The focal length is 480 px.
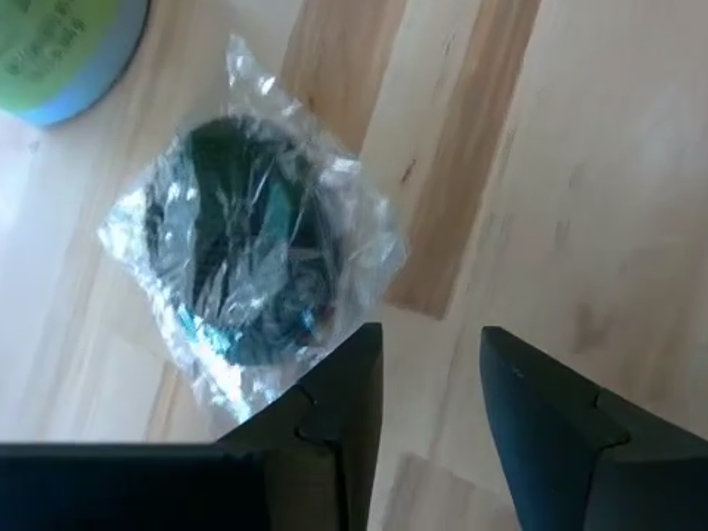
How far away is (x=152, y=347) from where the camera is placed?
0.615 ft

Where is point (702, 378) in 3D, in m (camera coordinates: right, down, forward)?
(0.086, 0.028, 0.111)

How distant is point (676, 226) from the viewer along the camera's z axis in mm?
118

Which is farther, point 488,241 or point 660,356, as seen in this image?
point 488,241

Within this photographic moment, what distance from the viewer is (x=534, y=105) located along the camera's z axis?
0.138 metres

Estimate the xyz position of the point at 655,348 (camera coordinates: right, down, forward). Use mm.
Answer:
(77, 21, 116)

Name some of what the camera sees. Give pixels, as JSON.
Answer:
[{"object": "clear wrapper", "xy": [242, 266]}]

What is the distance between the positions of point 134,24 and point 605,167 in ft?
0.669

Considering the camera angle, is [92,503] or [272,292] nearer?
[92,503]

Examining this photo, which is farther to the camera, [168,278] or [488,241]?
[168,278]

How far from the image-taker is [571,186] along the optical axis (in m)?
0.131

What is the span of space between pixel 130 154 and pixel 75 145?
0.037m

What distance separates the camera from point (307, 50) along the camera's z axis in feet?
0.580

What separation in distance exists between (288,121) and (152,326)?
0.308ft

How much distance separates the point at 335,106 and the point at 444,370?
0.318 ft

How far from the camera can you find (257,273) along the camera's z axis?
156mm

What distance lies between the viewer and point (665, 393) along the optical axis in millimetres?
113

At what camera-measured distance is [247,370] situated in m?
0.155
